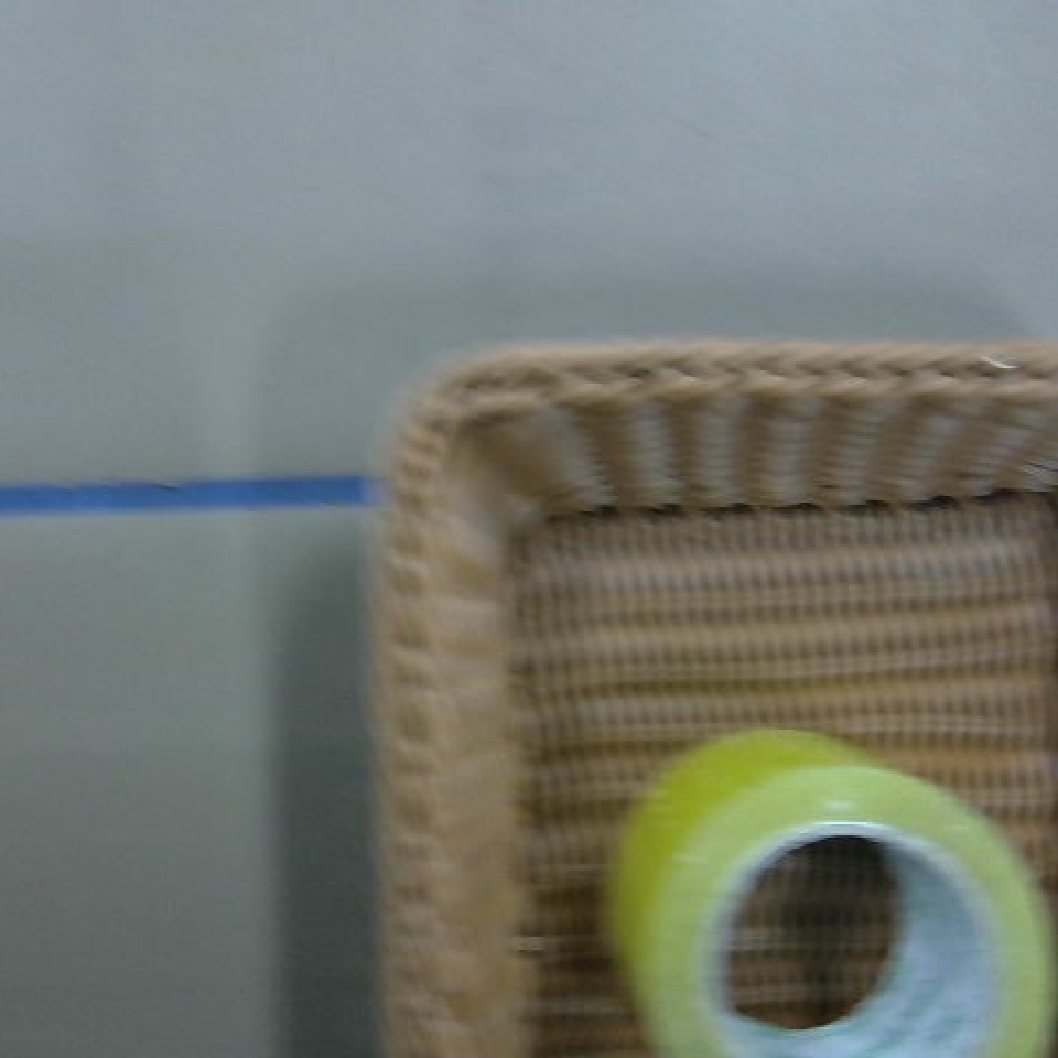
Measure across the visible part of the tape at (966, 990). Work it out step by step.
Physical size ≈ 11.9 cm
Edge pixels: (609, 894), (1039, 894)
Size in the image = 1039 - 609 = 430 px
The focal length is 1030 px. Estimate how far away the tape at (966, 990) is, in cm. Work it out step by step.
Depth = focal length · physical size / size in the image = 1030 · 11.9 / 430 = 28.5 cm
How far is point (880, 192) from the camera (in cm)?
33.0
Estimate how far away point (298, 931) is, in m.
0.319
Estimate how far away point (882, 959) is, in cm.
31.9
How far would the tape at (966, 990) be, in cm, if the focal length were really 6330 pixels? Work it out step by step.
Depth = focal length · physical size / size in the image = 6330 · 11.9 / 430 = 175.2 cm
